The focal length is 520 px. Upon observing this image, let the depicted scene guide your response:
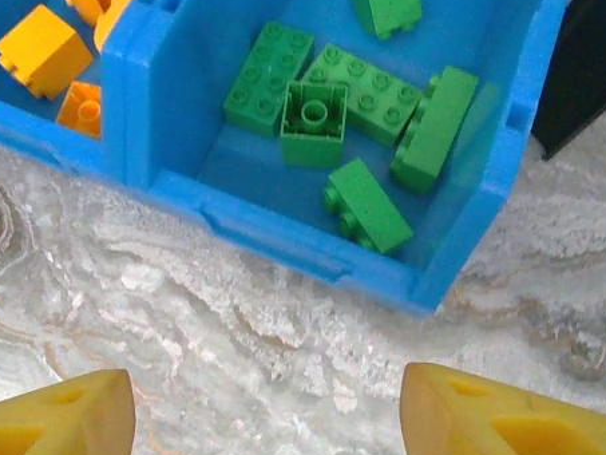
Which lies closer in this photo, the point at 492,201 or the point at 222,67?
the point at 492,201

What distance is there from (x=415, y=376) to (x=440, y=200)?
171 millimetres

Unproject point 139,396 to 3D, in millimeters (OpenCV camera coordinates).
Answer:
(-84, 87, 269)

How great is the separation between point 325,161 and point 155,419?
161mm

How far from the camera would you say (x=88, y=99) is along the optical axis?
0.297m

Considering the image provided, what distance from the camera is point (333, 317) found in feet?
0.924

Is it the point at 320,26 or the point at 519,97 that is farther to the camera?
the point at 320,26

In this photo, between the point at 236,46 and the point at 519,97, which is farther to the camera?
the point at 236,46

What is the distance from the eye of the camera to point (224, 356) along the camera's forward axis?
0.275 m

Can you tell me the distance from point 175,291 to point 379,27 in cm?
19.6

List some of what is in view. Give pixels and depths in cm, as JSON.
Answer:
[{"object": "blue bin", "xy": [274, 224], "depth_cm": 23.9}]

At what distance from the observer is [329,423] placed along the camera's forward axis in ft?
0.877

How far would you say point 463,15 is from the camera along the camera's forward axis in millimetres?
330

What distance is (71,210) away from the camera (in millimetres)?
296

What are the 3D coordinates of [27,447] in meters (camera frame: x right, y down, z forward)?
(-0.038, 0.030, 0.070)

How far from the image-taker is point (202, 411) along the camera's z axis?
268 mm

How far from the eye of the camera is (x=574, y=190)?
0.303m

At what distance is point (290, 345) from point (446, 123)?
14.2 centimetres
